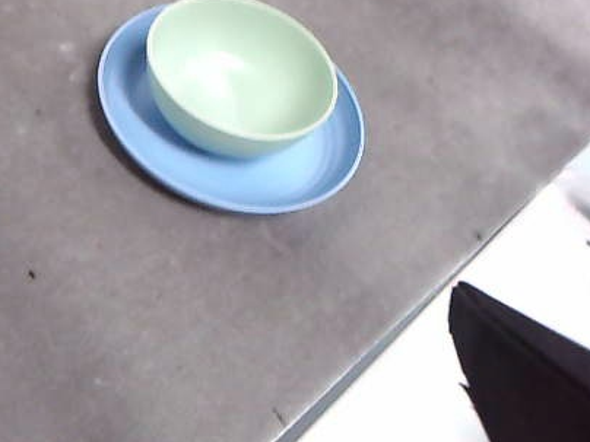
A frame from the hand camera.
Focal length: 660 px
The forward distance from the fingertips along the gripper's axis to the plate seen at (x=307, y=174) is 33.1 centimetres.
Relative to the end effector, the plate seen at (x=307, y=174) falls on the right.
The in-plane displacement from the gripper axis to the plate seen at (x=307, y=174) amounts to 7.0 centimetres right and 11.4 centimetres down.
